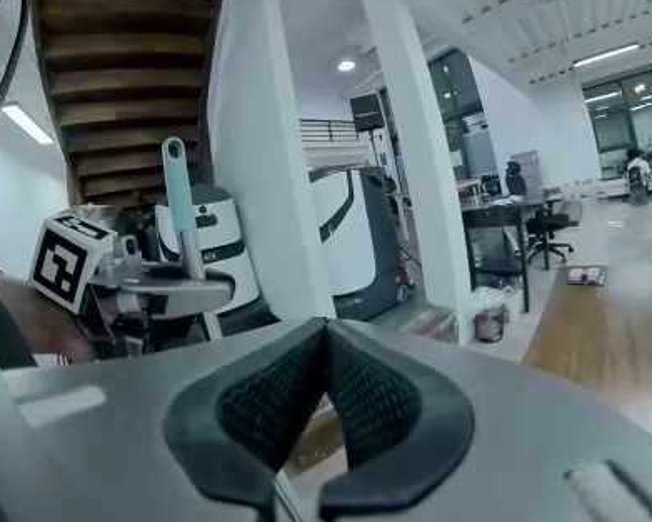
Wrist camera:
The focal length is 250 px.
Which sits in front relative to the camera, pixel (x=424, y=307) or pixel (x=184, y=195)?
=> pixel (x=184, y=195)
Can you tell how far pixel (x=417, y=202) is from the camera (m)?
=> 1.55
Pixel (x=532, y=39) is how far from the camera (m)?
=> 2.02
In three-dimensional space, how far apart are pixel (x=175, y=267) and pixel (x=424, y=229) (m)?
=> 1.56
